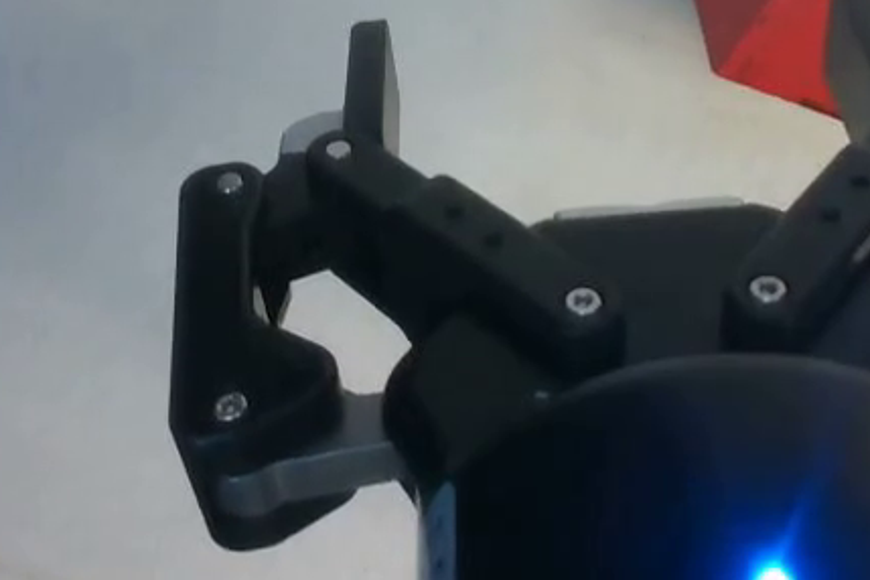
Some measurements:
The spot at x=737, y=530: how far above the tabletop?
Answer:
about 23.1 cm
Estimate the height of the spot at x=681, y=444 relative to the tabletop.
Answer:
about 22.1 cm
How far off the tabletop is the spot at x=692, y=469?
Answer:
about 22.4 cm
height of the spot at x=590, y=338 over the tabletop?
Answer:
about 20.2 cm
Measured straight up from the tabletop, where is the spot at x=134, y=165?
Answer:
about 0.0 cm
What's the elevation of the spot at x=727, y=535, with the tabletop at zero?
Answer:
about 23.1 cm
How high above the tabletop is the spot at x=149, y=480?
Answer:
about 0.0 cm
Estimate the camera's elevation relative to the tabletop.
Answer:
about 28.9 cm
